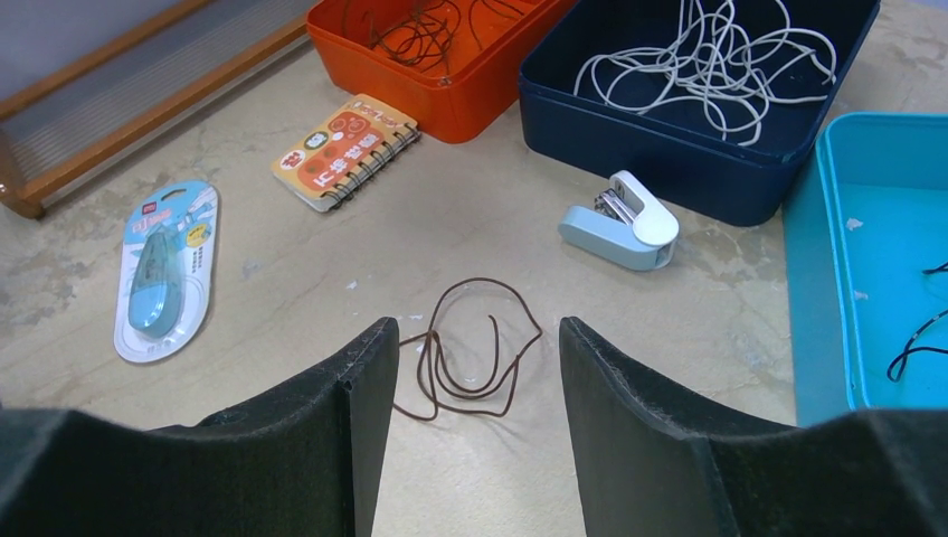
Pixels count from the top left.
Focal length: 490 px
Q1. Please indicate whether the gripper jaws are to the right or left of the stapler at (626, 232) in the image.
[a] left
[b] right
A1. [a]

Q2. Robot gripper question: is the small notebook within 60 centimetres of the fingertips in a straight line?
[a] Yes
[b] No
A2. [a]

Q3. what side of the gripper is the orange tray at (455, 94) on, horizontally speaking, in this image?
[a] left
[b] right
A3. [a]

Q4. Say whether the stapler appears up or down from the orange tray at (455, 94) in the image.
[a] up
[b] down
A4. [b]

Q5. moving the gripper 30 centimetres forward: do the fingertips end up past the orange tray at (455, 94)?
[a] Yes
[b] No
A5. [a]

